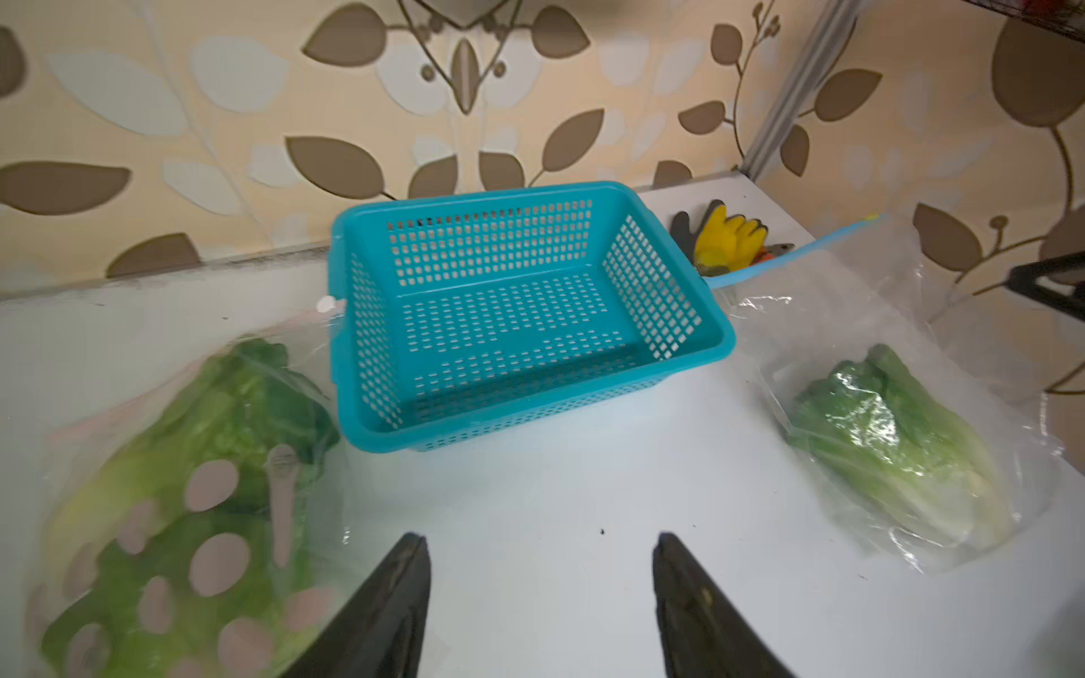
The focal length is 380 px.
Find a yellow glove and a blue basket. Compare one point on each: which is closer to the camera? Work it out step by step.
Yellow glove: pixel (732, 238), depth ≈ 56.8 cm
Blue basket: pixel (529, 302), depth ≈ 48.3 cm
Comparison: 48.3 < 56.8
Answer: blue basket
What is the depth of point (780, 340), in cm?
50.5
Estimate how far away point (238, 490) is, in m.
0.210
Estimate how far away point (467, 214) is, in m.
0.422
